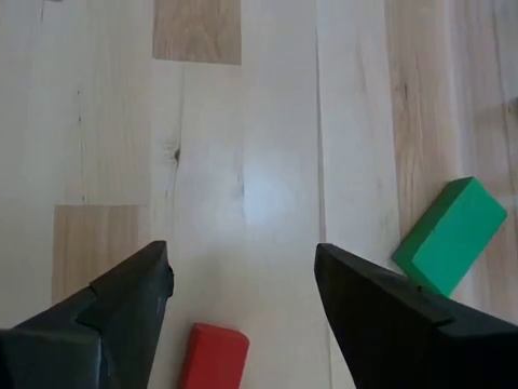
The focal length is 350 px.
If the image were flipped top-to-bottom, would the small red block at pixel [213, 354] lie to the right or left of the green block at pixel [450, 235]? left
To look directly at the green block at pixel [450, 235], should a person facing the camera head-on turn right or left? left
